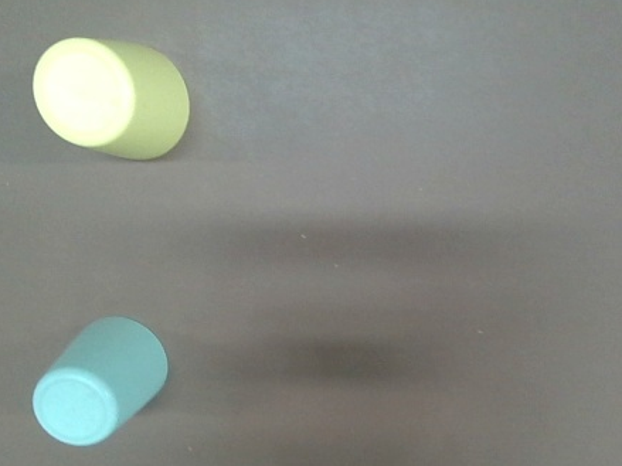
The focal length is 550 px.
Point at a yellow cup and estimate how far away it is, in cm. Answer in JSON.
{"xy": [112, 97], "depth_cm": 29.8}
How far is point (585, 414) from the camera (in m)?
0.441
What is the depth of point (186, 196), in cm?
39.4
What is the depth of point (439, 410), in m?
0.441
